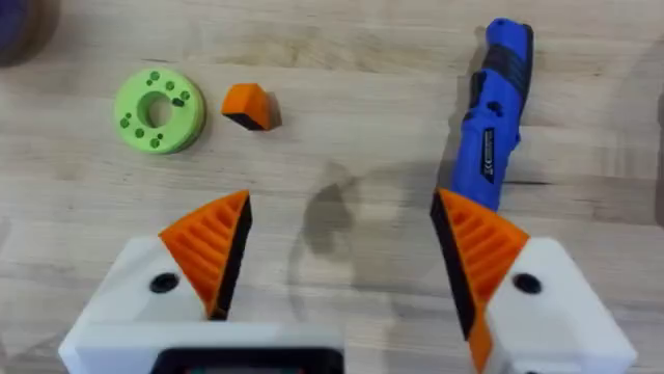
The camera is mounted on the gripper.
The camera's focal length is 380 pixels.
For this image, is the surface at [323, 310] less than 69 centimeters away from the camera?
yes
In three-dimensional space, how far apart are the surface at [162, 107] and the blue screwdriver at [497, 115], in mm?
approx. 339 millimeters
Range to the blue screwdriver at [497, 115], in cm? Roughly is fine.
approx. 35 centimeters
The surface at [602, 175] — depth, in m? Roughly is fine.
approx. 0.38 meters
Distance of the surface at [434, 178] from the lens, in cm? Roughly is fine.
approx. 39 centimeters
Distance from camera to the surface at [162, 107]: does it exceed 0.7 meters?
no
